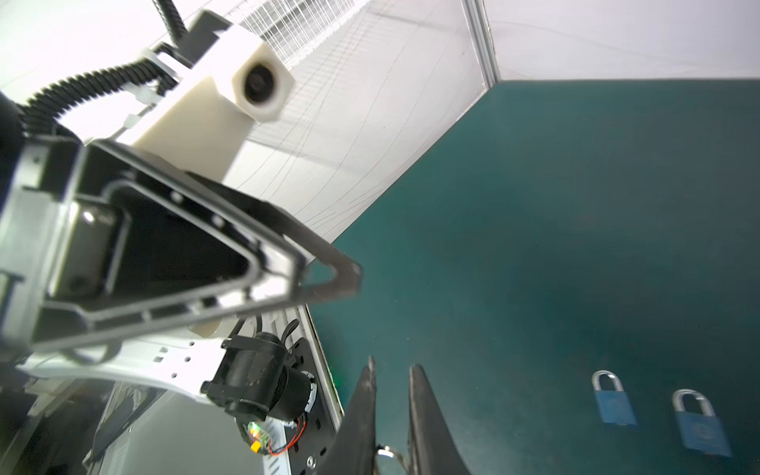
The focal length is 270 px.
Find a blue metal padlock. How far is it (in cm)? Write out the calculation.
Pixel: (616, 409)
Opposite edges: (598, 404), (626, 394)
Size in pixels = sqrt((626 - 598)^2 + (404 - 394)^2) = 30 px
Physical size: about 2.6 cm
Distance from the camera = focal length * physical size / size in pixels = 270 * 2.6 / 30 = 23.4 cm
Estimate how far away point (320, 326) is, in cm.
50.1
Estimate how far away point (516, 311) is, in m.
0.34
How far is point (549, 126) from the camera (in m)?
0.52
